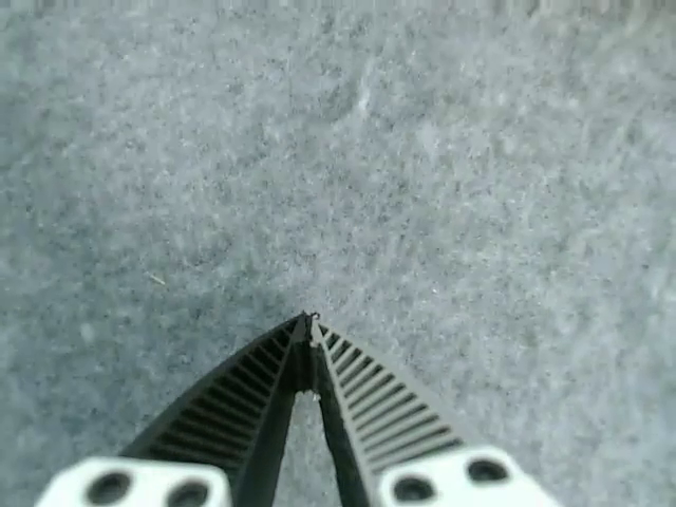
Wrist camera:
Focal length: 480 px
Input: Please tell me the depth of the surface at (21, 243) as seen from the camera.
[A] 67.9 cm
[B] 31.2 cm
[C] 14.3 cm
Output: C
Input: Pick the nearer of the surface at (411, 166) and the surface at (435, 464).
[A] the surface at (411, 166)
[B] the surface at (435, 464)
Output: B
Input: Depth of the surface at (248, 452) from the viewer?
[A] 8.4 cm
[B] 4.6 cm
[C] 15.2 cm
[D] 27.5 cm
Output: A
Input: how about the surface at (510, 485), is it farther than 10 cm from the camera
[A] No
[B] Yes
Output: A
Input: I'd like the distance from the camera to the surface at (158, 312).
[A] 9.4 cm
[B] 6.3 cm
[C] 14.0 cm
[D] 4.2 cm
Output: C
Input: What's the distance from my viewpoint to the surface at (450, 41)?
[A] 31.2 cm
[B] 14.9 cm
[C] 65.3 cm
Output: B
